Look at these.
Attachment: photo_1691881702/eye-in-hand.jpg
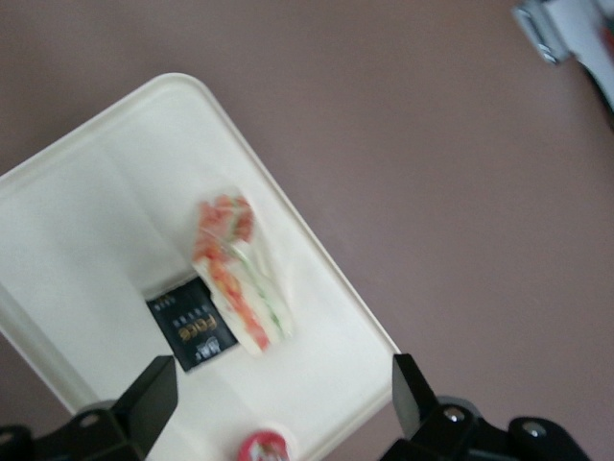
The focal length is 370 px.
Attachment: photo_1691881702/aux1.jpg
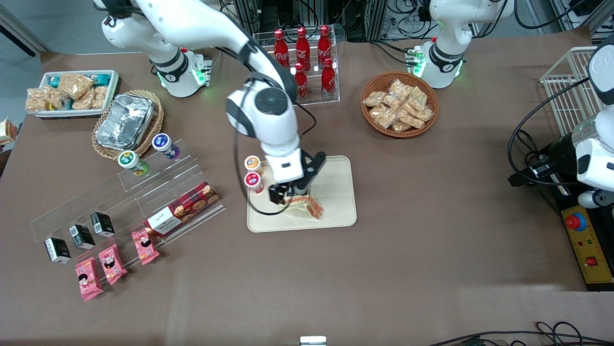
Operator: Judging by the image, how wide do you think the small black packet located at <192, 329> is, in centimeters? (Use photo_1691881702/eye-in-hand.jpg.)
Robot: ~4.8 cm
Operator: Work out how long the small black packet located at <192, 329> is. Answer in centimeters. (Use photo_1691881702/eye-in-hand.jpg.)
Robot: ~7.0 cm
